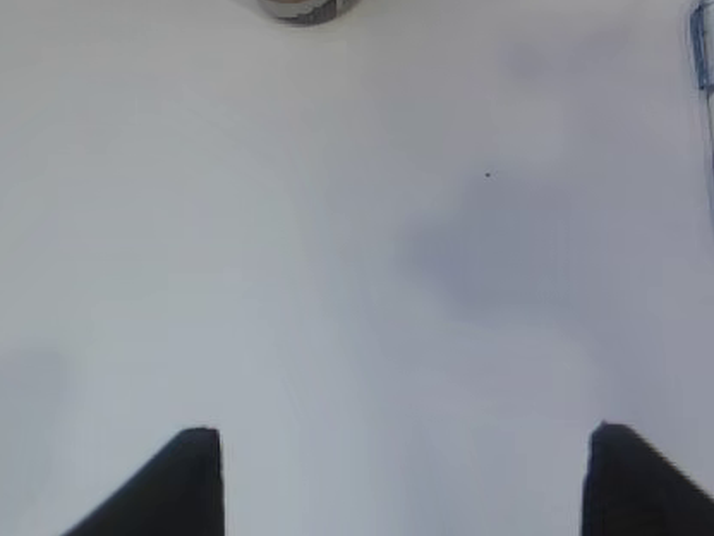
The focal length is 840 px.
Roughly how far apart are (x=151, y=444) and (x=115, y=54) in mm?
183

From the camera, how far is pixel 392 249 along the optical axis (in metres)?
0.386

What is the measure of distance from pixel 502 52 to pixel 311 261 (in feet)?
0.467

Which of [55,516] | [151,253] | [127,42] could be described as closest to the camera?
[55,516]

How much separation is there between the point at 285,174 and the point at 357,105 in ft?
0.161

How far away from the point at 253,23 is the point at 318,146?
2.80 inches

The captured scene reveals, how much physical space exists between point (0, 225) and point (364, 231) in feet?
0.527

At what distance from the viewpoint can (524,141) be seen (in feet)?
1.321

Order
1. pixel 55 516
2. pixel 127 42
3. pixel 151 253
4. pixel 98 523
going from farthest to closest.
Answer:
pixel 127 42 > pixel 151 253 > pixel 55 516 > pixel 98 523

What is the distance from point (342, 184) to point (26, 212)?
0.462 ft

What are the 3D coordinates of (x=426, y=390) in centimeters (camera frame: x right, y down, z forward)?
(3.1, 5.4, 37.0)

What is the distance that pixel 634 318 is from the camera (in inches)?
15.04

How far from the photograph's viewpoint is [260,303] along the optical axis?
1.236ft

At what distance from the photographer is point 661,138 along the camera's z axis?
0.406 meters

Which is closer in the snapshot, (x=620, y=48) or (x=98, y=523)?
(x=98, y=523)

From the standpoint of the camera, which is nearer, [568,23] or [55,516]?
[55,516]

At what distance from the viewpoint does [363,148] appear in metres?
0.398

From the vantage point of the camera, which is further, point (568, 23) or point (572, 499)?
point (568, 23)

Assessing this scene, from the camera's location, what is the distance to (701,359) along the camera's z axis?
14.91 inches

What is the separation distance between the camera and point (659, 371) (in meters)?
0.376

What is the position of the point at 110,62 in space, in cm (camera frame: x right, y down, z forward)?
(-11.6, -9.7, 40.3)

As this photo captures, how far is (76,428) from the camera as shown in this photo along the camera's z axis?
0.360 m

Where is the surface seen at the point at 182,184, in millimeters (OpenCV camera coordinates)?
(-80, -38, 389)
